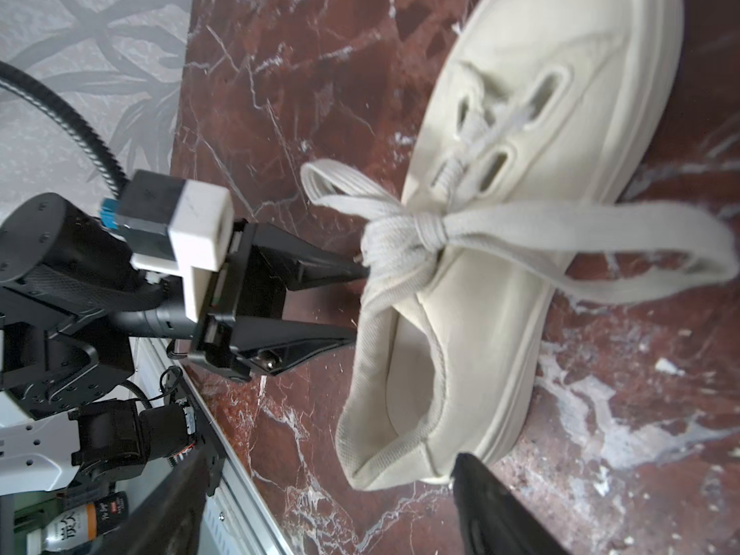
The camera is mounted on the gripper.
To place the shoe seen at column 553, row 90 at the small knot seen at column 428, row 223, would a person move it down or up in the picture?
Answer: down
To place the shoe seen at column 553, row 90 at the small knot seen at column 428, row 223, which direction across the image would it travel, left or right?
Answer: left
